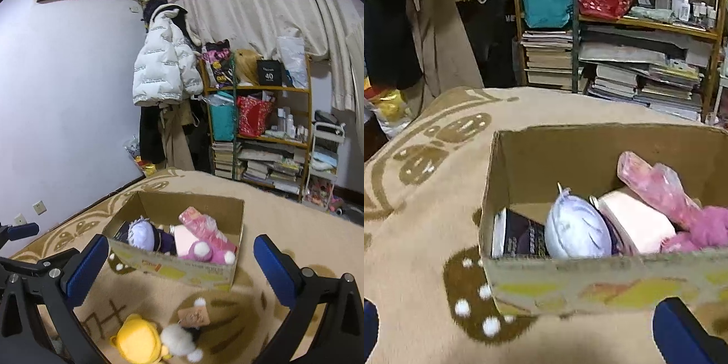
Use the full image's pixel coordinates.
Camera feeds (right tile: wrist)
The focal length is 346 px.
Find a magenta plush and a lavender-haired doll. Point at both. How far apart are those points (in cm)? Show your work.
Magenta plush: pixel (715, 225), depth ≈ 22.9 cm
Lavender-haired doll: pixel (576, 230), depth ≈ 24.6 cm
Offset in the image plane ≈ 10.8 cm
Depth offset = 24.6 − 22.9 = 1.7 cm
Total distance = √(offset in the image plane² + depth offset²) = √(10.8² + 1.7²) = 10.9 cm
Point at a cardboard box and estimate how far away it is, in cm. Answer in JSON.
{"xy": [625, 284], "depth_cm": 26.1}
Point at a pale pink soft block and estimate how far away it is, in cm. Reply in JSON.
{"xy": [632, 222], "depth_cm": 31.4}
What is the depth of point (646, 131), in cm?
32.1
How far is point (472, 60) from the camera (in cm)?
114.3
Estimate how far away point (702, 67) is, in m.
1.003
